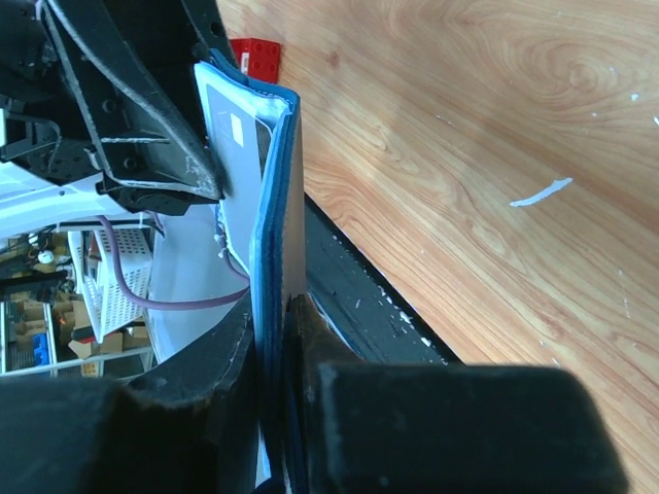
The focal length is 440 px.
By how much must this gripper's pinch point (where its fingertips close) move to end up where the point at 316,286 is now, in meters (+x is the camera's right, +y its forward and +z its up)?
(0.005, 0.256, -0.019)

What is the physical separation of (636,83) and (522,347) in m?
0.136

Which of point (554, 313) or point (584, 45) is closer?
point (584, 45)

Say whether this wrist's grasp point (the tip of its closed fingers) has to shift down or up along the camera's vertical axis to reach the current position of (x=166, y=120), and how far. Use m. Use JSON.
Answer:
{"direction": "up", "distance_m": 0.070}

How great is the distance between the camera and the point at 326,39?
368 mm

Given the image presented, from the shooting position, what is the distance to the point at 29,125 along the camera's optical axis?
1.009 ft

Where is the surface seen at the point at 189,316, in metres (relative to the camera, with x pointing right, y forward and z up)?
(-0.229, 0.709, -0.114)

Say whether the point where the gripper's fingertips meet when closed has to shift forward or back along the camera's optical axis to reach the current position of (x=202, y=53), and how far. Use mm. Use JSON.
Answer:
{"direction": "forward", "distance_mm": 59}

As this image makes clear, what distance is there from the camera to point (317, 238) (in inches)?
15.70

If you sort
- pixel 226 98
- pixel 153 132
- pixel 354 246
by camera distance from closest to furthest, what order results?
1. pixel 226 98
2. pixel 153 132
3. pixel 354 246

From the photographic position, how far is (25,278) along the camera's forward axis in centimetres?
126.4

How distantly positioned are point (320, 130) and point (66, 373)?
4.287 m

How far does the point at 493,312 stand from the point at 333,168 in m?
0.178

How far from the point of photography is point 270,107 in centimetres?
12.5

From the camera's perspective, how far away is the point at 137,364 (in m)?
4.015

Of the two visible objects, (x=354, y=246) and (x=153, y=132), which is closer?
(x=153, y=132)

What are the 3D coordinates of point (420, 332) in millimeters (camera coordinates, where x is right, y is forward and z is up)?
(61, 307, -58)

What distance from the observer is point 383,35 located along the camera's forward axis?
1.032 feet

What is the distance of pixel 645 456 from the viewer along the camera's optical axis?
0.204 metres

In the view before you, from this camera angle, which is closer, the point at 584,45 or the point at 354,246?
the point at 584,45

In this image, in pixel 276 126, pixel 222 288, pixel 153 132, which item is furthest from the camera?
pixel 222 288

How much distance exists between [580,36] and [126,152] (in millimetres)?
226

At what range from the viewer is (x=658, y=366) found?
198 millimetres

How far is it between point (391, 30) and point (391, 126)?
0.065m

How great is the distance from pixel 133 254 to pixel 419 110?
0.728 meters

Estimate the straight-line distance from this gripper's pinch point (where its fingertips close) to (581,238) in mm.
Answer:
155

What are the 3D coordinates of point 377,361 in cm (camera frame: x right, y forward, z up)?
(3.6, 34.3, -8.8)
